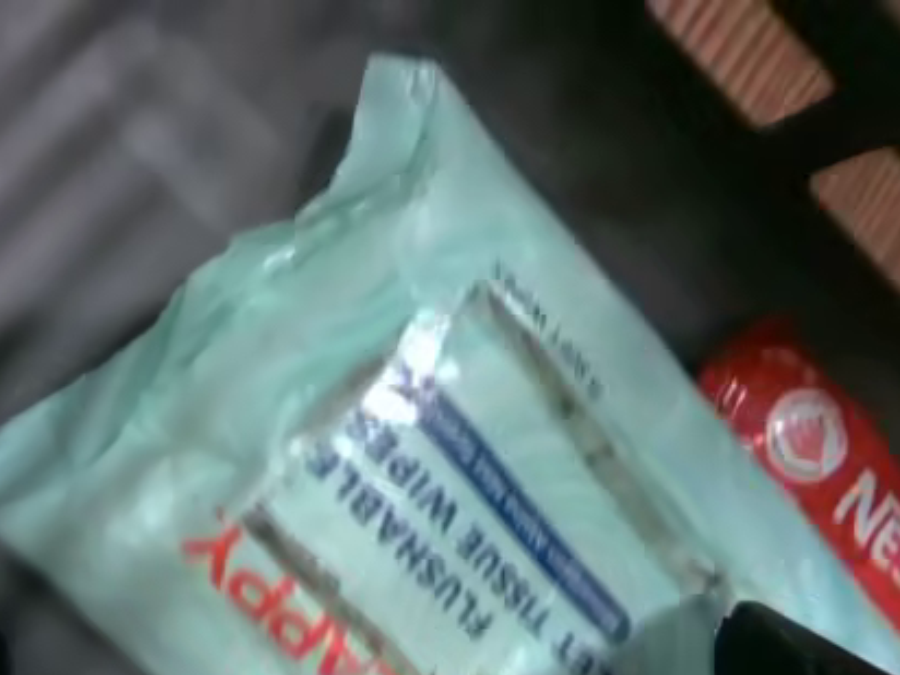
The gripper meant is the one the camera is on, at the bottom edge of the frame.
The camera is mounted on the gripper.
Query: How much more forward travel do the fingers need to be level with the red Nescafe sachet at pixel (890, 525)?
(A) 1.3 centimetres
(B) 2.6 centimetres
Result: (B)
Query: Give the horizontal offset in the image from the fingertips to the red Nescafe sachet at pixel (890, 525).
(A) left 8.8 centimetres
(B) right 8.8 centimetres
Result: (B)
